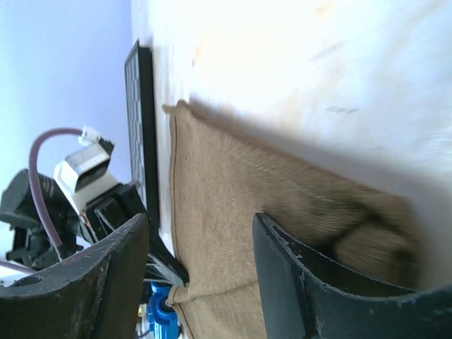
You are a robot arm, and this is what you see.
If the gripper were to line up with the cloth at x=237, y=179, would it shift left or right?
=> Right
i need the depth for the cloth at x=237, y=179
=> 18.3 cm
